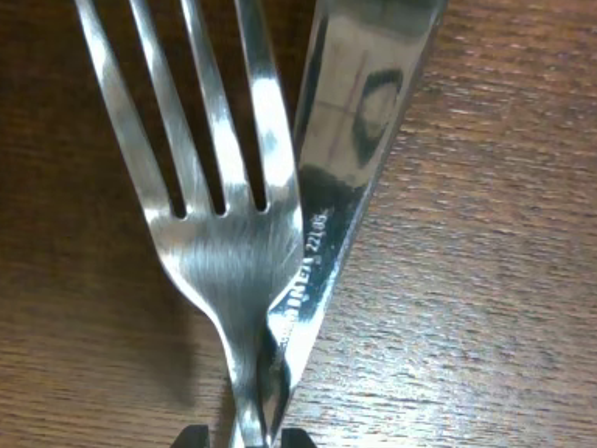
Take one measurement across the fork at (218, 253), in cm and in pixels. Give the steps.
Real span ≈ 2.4 cm
Opposite edges: (165, 269), (300, 229)
Span in the image = sqrt((300 - 165)^2 + (269 - 229)^2) = 141 px
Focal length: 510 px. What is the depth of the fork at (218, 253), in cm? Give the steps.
Depth = focal length * real span / span in the image = 510 * 2.4 / 141 = 8.7 cm
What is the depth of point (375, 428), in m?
0.11
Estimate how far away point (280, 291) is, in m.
0.09
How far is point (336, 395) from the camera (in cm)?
10.3
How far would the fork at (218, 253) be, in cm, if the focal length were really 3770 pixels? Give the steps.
Depth = focal length * real span / span in the image = 3770 * 2.4 / 141 = 64.2 cm
